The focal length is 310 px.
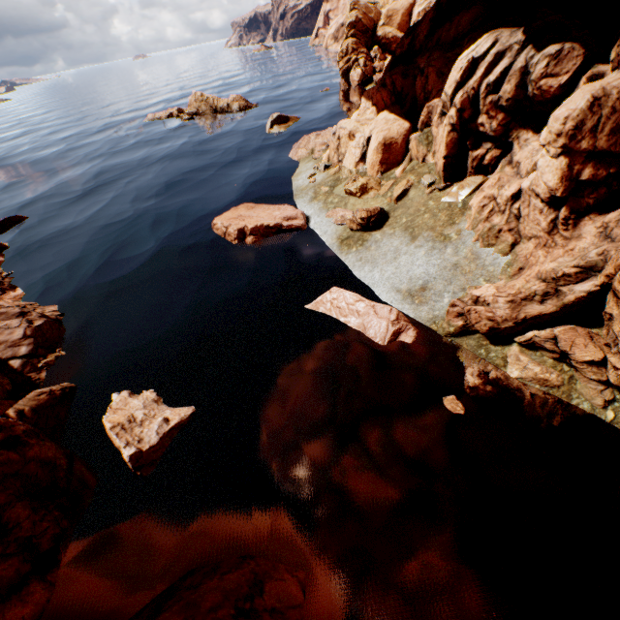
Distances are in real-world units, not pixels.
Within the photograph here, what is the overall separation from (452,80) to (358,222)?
559 cm

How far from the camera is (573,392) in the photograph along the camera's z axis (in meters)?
7.76

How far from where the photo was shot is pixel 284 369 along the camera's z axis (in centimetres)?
973

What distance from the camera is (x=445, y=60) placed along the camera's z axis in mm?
13086

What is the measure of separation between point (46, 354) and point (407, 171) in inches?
651

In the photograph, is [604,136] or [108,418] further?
[108,418]

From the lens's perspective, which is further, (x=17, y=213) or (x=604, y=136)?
(x=17, y=213)

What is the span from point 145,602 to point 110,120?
64.6 meters

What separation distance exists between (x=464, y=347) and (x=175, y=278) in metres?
12.2

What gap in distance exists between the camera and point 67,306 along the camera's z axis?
13953 millimetres

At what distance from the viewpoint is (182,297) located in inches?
520

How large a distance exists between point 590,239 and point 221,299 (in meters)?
11.6

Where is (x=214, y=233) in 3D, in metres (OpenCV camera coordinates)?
(-5.19, -4.14, 16.88)

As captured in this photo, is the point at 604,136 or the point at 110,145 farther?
the point at 110,145

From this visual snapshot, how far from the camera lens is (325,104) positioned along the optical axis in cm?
3650

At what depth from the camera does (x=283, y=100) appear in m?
42.1

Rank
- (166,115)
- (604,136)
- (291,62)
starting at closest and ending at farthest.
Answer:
(604,136), (166,115), (291,62)

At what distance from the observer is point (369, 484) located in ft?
23.2

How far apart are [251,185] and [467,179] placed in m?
14.3

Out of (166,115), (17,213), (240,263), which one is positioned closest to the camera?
(240,263)

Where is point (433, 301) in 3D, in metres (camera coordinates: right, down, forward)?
(4.14, -0.28, 10.38)

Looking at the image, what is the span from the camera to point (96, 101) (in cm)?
7556

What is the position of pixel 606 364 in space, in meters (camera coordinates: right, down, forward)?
(7.00, 1.29, 7.30)
